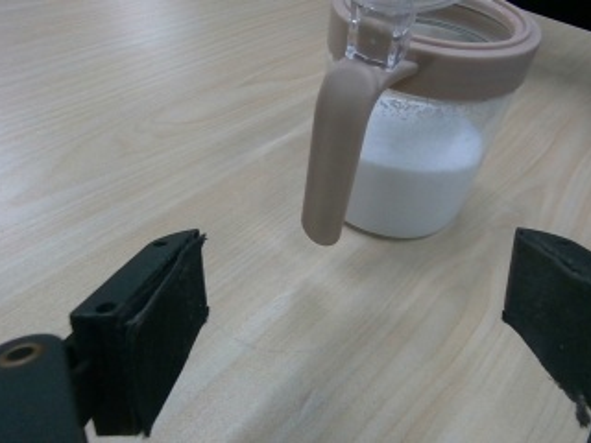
Of pixel (235, 178) and pixel (113, 76), the more distant from the viewpoint is pixel (113, 76).
Of pixel (466, 418) and pixel (163, 259), the more distant from the viewpoint is pixel (466, 418).
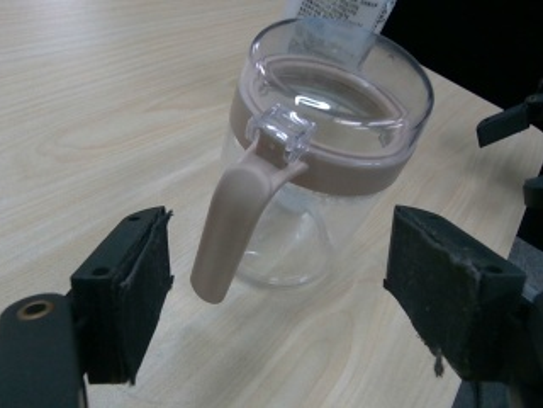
Of pixel (112, 72) and pixel (92, 313), the more distant from the viewpoint is pixel (112, 72).
Of pixel (107, 41) and pixel (133, 148), the more distant from the viewpoint is pixel (107, 41).
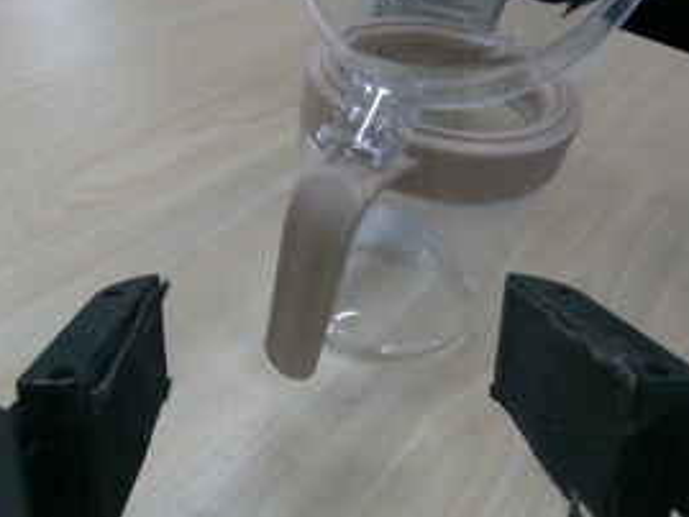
Of pixel (329, 223) and pixel (582, 277), the more distant from the viewpoint is pixel (582, 277).
Of pixel (656, 336) and pixel (195, 426), the more distant from the viewpoint is pixel (656, 336).
